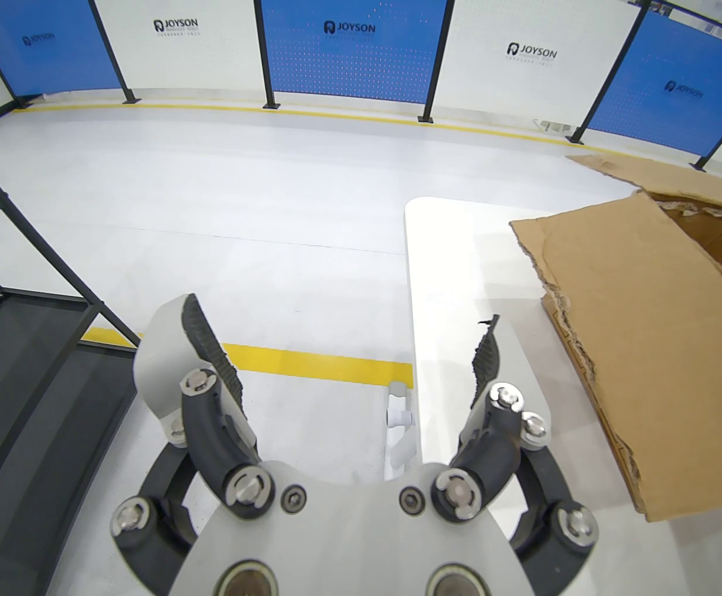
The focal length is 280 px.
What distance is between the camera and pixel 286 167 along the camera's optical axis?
180.5cm

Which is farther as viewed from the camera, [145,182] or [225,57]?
[225,57]

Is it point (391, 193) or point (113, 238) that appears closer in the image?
point (113, 238)

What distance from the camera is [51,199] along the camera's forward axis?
143.7 centimetres

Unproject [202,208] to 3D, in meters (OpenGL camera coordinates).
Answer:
(-0.862, 0.486, -1.484)

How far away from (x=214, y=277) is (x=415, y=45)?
90.60 inches

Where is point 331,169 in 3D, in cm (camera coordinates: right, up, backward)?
(-18.9, 83.8, -183.4)

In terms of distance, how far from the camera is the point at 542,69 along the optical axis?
2153 millimetres

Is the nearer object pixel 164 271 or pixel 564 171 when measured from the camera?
pixel 164 271

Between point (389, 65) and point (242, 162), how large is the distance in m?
1.446

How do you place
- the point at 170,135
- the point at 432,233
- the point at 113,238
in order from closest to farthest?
the point at 432,233, the point at 113,238, the point at 170,135

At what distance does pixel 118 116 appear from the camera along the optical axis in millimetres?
2126

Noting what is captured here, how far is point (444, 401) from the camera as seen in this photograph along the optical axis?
10.59 inches

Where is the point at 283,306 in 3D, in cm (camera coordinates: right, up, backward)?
(-31.8, -3.4, -115.1)

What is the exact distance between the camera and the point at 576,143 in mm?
2498

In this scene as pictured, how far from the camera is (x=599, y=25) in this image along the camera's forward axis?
1901mm

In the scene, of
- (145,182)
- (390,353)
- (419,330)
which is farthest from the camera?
(145,182)

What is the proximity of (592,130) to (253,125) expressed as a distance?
2938 mm

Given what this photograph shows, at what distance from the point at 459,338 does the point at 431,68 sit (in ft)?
8.834

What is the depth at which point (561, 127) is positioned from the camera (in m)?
2.465

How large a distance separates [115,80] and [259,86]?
1.326 meters

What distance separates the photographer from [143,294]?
1.125 metres

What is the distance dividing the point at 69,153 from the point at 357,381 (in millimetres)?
2517
